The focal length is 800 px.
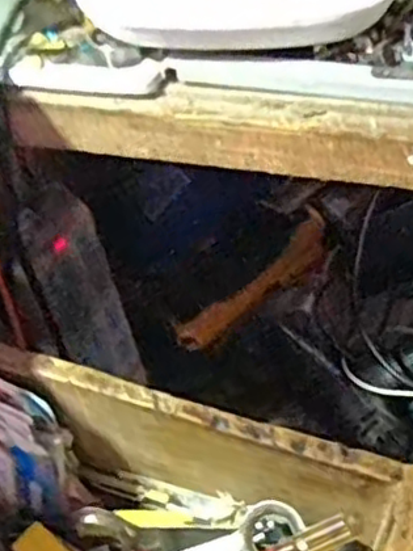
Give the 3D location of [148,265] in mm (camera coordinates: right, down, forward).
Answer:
(-54, -9, 751)

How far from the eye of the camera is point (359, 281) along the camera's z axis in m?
0.74

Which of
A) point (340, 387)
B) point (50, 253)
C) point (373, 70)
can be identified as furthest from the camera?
point (340, 387)

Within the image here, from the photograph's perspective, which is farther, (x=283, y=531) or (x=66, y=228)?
(x=66, y=228)

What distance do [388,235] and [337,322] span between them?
93mm

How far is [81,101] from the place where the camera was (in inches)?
16.85

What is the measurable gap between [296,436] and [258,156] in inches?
5.69

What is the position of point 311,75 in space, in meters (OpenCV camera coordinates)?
(0.053, -0.100, 0.406)

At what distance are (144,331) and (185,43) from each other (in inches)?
14.80

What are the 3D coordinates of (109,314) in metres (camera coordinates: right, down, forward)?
(-0.075, 0.030, 0.620)

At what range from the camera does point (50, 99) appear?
433 millimetres

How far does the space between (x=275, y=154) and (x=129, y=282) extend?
14.04 inches

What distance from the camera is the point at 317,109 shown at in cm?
39.8

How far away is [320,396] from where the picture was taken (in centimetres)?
70.1

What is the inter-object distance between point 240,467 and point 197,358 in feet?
1.10

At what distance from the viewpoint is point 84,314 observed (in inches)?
23.44

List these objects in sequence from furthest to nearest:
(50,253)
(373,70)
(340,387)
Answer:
1. (340,387)
2. (50,253)
3. (373,70)

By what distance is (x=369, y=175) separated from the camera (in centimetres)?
40.0

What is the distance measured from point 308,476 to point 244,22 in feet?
0.76

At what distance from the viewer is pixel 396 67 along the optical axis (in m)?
0.40

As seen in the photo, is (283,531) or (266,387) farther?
(266,387)

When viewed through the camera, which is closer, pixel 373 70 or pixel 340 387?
pixel 373 70

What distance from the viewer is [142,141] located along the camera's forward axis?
432mm
